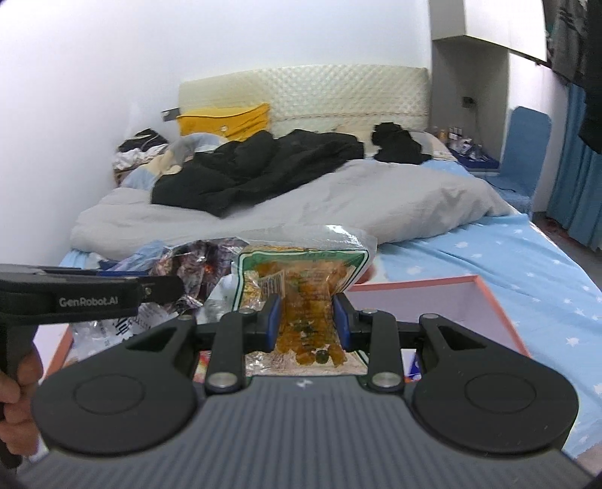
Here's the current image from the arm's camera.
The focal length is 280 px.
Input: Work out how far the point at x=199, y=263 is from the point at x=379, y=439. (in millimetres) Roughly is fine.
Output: ~181 millimetres.
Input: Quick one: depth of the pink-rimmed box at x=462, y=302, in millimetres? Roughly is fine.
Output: ~449 millimetres.
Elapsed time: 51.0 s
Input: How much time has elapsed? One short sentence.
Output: The elapsed time is 51.0 s.
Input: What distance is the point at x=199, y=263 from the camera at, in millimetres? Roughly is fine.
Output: ~194 millimetres.
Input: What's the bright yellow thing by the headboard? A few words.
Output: A yellow pillow or cushion
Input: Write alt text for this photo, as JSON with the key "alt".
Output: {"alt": "A black gripper holding a clear plastic package in front of an unmade bed"}
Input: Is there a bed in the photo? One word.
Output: Yes
